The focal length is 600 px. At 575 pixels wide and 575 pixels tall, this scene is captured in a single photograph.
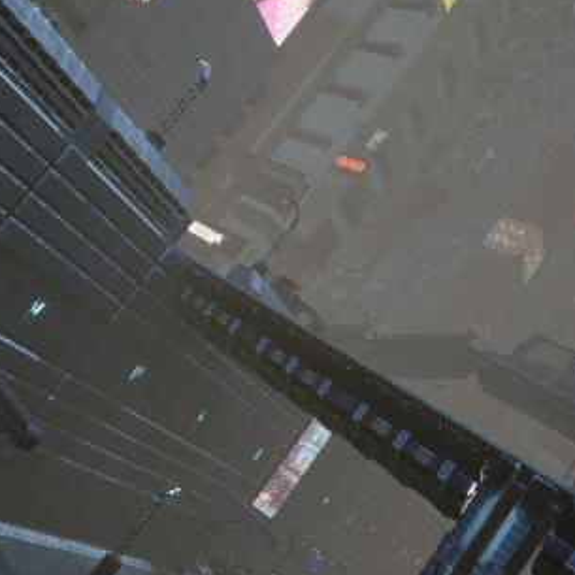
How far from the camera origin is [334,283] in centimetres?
7547

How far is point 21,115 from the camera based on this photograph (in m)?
15.5

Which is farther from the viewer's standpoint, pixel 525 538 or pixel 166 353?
pixel 166 353

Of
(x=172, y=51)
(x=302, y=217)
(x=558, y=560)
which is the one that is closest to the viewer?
(x=558, y=560)

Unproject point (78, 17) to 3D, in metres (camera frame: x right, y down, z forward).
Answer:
(-11.18, -14.43, 29.94)

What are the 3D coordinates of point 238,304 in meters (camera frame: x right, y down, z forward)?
(-1.86, 0.56, 21.38)

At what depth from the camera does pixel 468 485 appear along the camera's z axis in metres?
16.6

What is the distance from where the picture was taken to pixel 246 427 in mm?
31670

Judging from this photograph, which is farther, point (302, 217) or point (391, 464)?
point (302, 217)

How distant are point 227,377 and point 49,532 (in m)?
9.93

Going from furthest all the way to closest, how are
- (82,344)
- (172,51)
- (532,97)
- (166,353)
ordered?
1. (532,97)
2. (172,51)
3. (166,353)
4. (82,344)

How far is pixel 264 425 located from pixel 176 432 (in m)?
6.14

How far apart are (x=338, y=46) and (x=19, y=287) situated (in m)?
54.8

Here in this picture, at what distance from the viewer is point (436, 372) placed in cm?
4800

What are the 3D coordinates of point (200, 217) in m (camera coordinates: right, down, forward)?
(-9.12, -7.19, 60.67)

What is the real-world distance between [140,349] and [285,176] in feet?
128

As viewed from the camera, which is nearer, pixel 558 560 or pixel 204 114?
pixel 558 560

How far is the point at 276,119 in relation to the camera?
206ft

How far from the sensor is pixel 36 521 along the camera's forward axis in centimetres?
2307

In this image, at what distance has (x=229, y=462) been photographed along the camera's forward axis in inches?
1257

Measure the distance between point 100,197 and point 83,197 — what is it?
1.80 ft

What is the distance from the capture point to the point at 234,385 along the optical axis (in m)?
28.9

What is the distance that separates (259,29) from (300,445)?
81.2ft
